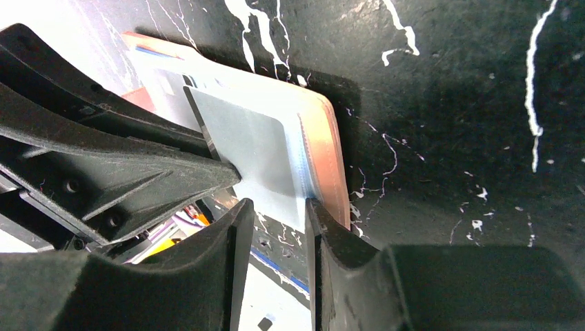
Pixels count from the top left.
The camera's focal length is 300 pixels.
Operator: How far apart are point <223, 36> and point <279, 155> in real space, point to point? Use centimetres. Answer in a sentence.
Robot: The real-world distance between point <223, 36> and point <279, 155> is approximately 5.3 cm.
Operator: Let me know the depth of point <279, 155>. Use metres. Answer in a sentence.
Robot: In this image, the depth of point <279, 155> is roughly 0.131 m.
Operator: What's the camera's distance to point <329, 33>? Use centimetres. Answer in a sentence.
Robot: Point <329, 33> is at a depth of 8.5 cm.
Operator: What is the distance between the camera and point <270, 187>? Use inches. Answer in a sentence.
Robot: From where the picture was taken, point <270, 187> is about 6.2 in away.
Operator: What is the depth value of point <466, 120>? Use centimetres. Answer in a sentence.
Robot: Measured from the camera, point <466, 120> is 7.3 cm away.
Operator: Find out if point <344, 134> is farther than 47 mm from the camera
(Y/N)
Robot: Y
